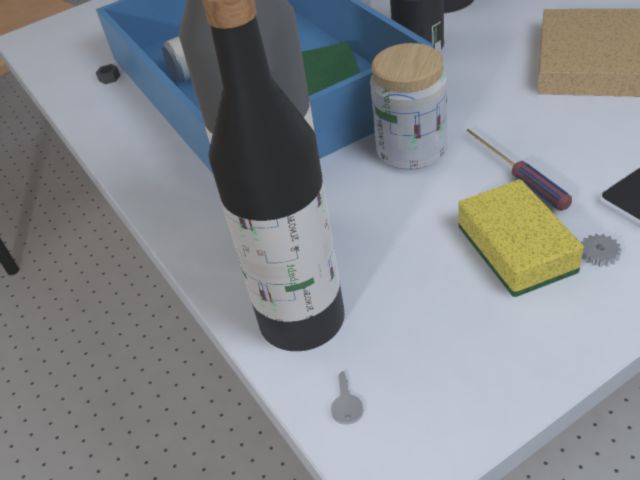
**Roughly how far is the gear at 601,250 from the bottle at 272,190 in the actual scene? Write numbers in words.**
Thirty-two centimetres

**Distance from camera to the spot at pixel 124,58: does it exceed 74 centimetres? Yes or no?**
Yes

**Camera distance of the screwdriver at 534,180? Write numbers in words.**
Seventy centimetres

**Looking at this photo, what's the depth of the spot at pixel 559,67? Write numbers in words.**
Eighty centimetres

**What's the front-to-back distance from the bottle at 272,190 to the spot at pixel 487,227, relative to the camera? Write numbers in words.**
Fifteen centimetres

**How far off is the jar at 409,105 from whoever took this picture? Write numbers in words.**
Seventy centimetres

